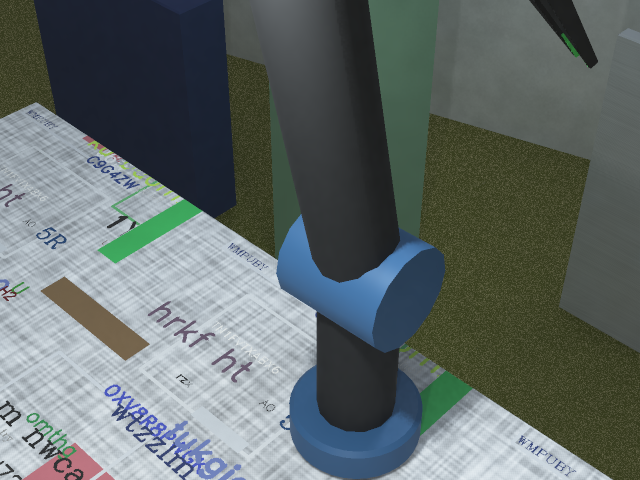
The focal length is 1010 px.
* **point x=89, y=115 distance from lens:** 105.1 inches
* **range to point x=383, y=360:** 30.9 inches
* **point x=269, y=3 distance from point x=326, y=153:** 4.4 inches
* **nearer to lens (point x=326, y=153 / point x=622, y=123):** Point x=326, y=153
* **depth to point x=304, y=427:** 32.9 inches
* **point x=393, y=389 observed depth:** 32.4 inches
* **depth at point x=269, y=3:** 21.3 inches
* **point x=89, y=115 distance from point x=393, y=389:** 79.2 inches
